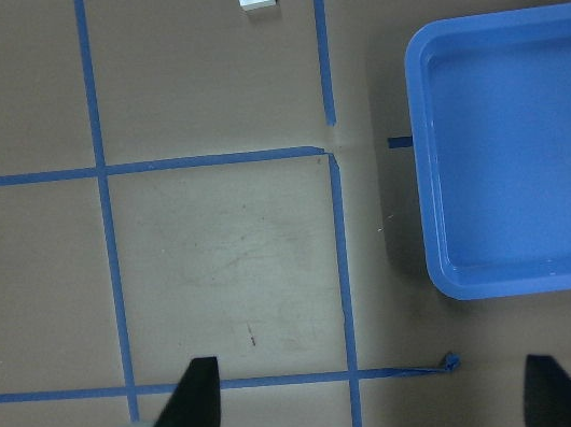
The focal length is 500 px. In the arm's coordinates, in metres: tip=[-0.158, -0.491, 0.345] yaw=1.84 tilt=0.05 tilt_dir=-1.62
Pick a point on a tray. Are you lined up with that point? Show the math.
Tray: at (544, 105)
Where the gripper would land: (363, 206)
Offset right in the picture ≈ 0.180 m
Offset up in the picture ≈ 0.102 m
Picture right, in the arm's axes = (cos(yaw), sin(yaw)) = (cos(1.84), sin(1.84)) = (-0.266, 0.964)
Picture up, in the arm's axes = (-sin(yaw), cos(yaw)) = (-0.964, -0.266)
Move = offset right * picture right + offset up * picture up = 0.180 * (-0.266, 0.964) + 0.102 * (-0.964, -0.266) = (-0.146, 0.146) m
New position = tip + move = (-0.158, -0.491) + (-0.146, 0.146) = (-0.304, -0.345) m
Distance to move = sqrt((-0.146)^2 + 0.146^2) = 0.206 m
Lined up (within 0.02 m)? 0.206 >= 0.02, so no
